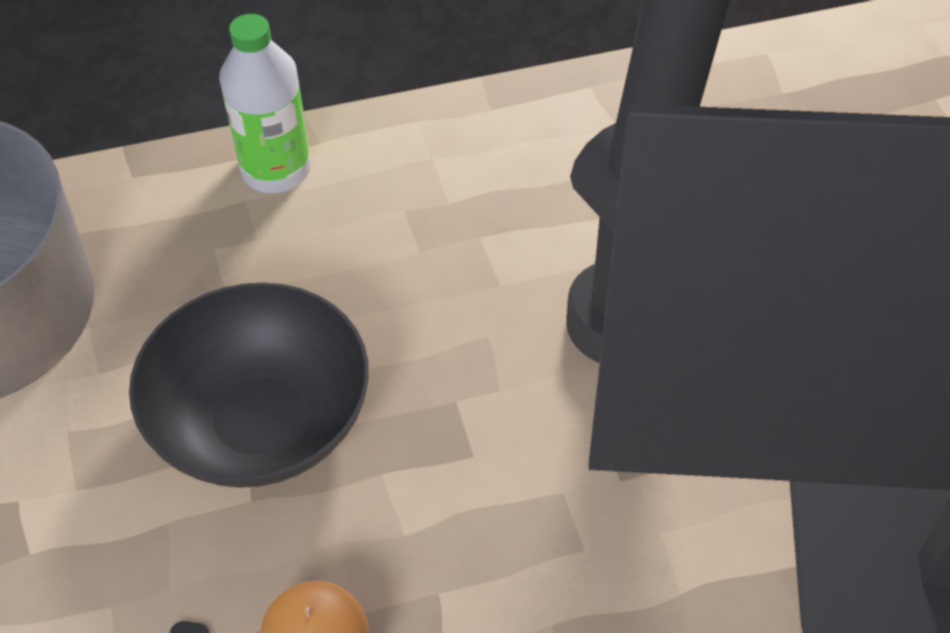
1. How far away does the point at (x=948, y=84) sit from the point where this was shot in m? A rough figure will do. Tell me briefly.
1.21 m.
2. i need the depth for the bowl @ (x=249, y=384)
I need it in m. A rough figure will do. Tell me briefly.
1.02 m, roughly.
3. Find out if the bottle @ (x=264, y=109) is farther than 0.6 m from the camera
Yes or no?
yes
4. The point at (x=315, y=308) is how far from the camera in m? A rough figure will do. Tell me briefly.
Estimated at 1.01 m.
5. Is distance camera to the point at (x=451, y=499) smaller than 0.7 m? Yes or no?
no
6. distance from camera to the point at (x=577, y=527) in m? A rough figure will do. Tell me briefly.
That's 0.95 m.
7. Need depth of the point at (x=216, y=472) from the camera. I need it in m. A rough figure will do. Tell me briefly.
Maybe 0.96 m.
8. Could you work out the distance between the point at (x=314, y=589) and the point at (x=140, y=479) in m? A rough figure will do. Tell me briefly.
Roughly 0.19 m in a straight line.
